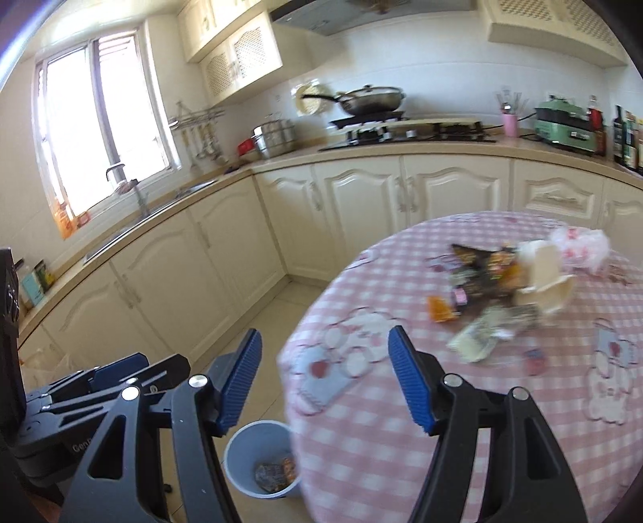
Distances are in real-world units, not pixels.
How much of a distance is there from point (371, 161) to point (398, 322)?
2.632 feet

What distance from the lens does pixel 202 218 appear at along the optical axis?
105.4 cm

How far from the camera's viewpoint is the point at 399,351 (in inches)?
4.08

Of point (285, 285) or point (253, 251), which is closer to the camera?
point (253, 251)

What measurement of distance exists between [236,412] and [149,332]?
3.709ft

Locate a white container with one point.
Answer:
(543, 282)

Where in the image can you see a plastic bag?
(582, 241)

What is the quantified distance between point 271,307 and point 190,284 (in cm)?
55.4

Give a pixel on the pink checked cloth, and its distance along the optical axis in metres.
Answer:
(402, 442), 0.143 metres

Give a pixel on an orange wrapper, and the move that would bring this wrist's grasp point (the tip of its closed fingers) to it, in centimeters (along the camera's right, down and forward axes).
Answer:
(440, 309), offset (12.1, 0.6, 10.7)

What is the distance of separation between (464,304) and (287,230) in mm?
1226

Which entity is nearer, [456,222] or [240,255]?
[456,222]

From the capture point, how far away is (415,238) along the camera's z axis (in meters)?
0.380

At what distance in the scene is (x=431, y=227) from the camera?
0.397 metres

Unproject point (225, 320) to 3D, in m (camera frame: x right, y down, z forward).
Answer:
(-0.539, 0.280, 1.255)

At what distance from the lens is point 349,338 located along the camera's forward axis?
24.6 cm

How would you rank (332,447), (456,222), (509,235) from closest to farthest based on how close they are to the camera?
(332,447)
(509,235)
(456,222)

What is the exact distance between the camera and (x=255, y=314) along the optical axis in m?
1.435

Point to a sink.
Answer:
(156, 210)

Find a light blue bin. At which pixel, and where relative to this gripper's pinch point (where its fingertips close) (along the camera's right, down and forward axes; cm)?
(241,446), offset (-25.1, 49.9, 44.7)

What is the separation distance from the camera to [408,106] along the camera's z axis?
1112 millimetres

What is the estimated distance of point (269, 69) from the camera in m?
1.070

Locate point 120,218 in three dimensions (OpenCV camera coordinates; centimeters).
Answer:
(-123.6, -30.8, 110.4)
